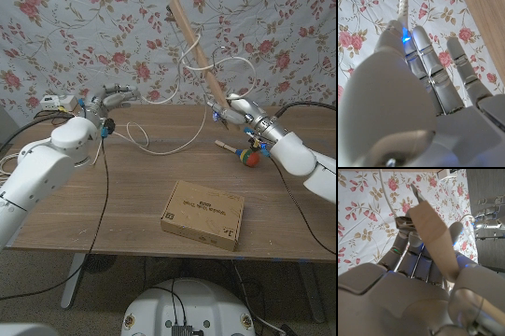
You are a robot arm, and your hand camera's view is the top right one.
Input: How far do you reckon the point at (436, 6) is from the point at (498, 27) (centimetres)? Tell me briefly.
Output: Measured in 3D, the distance from the point at (436, 6) to the point at (498, 27) is 23 cm.
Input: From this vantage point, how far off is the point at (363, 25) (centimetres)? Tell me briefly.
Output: Looking through the camera, the point at (363, 25) is about 50 cm away.
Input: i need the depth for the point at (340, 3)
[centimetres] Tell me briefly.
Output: In this image, the depth of the point at (340, 3) is roughly 50 cm.
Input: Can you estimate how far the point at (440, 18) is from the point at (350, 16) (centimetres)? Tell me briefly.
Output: As the crow flies, the point at (350, 16) to the point at (440, 18) is 35 cm.
